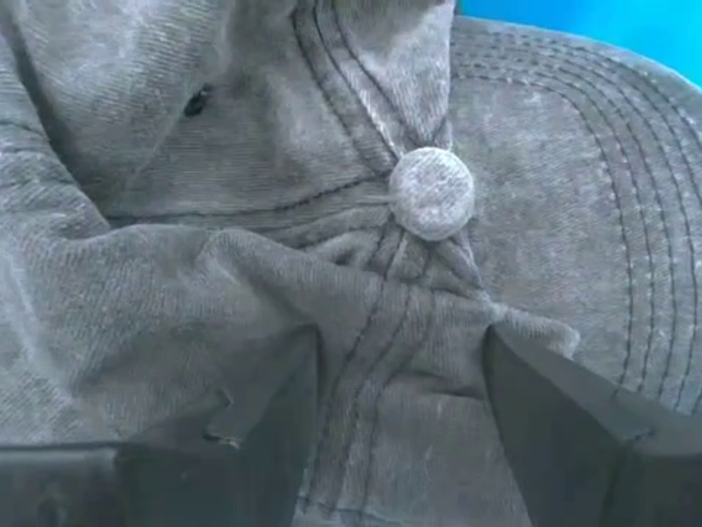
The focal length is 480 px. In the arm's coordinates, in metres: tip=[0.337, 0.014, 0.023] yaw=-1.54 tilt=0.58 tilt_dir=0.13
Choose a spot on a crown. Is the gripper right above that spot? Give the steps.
Crown: pixel (394, 315)
Going straight down, the gripper lands at: (406, 347)
Gap right in the image ~ -0.003 m
Gap up in the image ~ 0.006 m
Image right, in the arm's axes = (cos(yaw), sin(yaw)) = (cos(-1.54), sin(-1.54)) = (0.031, -1.000)
Image up, in the arm's axes = (-sin(yaw), cos(yaw)) = (1.000, 0.031)
Move = gap right * image right + gap up * image up = -0.003 * (0.031, -1.000) + 0.006 * (1.000, 0.031) = (0.006, 0.003) m
New position = tip + move = (0.337, 0.014) + (0.006, 0.003) = (0.343, 0.017) m
Length of the move = sqrt(0.006**2 + 0.003**2) = 0.007 m
Lined up (within 0.02 m)? 0.007 < 0.02, so yes
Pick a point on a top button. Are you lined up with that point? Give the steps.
Top button: pixel (432, 192)
Going straight down, the gripper lands at: (406, 347)
Gap right in the image ~ 0.006 m
Gap up in the image ~ 0.032 m
Image right, in the arm's axes = (cos(yaw), sin(yaw)) = (cos(-1.54), sin(-1.54)) = (0.031, -1.000)
Image up, in the arm's axes = (-sin(yaw), cos(yaw)) = (1.000, 0.031)
Move = gap right * image right + gap up * image up = 0.006 * (0.031, -1.000) + 0.032 * (1.000, 0.031) = (0.032, -0.005) m
New position = tip + move = (0.337, 0.014) + (0.032, -0.005) = (0.369, 0.009) m
Length of the move = sqrt(0.032**2 + (-0.005)**2) = 0.032 m
Lined up (within 0.02 m)? 0.032 >= 0.02, so no
